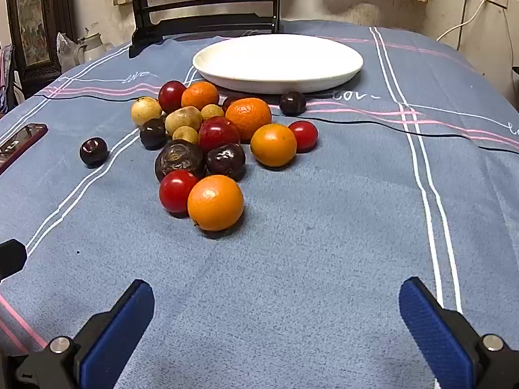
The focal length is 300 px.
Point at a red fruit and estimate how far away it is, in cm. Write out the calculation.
Position in the image: (177, 190)
Endpoints: (170, 213), (182, 169)
Size in pixels = √((182 - 170)² + (213 - 169)²) = 46 px
Actual size ≈ 3.3 cm
Depth = focal length · actual size / size in pixels = 300 · 3.3 / 46 = 21.5 cm
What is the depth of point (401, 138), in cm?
28.2
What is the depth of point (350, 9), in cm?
103.8
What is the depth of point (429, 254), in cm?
18.0
